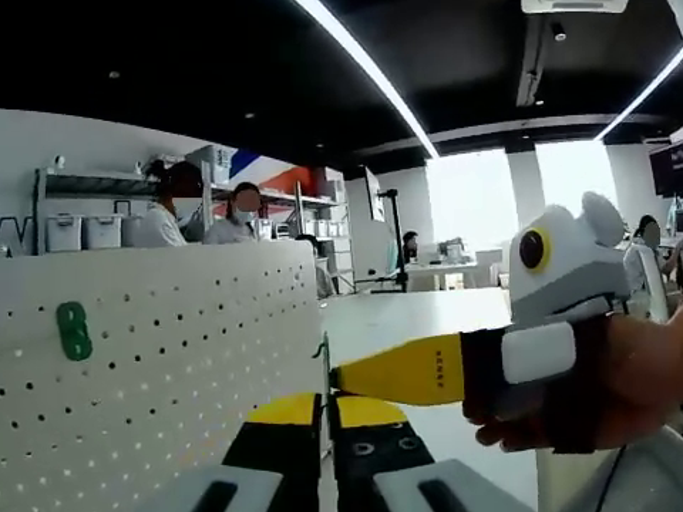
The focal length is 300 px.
**Question:** distance the mounted green hook at (x=74, y=330) and the surface at (x=458, y=447)
Report lengths in cm.
**Answer:** 55

**Question:** Find the depth of the mounted green hook at (x=74, y=330). Report lengths in cm.
**Answer:** 15

**Question:** What's the length of the vector from the surface at (x=325, y=316) to the surface at (x=151, y=211)? Report lengths in cm.
**Answer:** 100

**Question:** Estimate depth: the surface at (x=325, y=60). Report lengths in cm.
**Answer:** 254

**Question:** I want to know how far the surface at (x=400, y=350) is from the camera. Report lengths in cm.
**Answer:** 10

**Question:** quick q: the surface at (x=421, y=36) farther from cam than the surface at (x=325, y=316)? Answer yes or no.
**Answer:** yes

**Question:** From the camera's viewpoint, is the surface at (x=151, y=211) closer in than the surface at (x=458, y=447)? Answer yes or no.
**Answer:** no

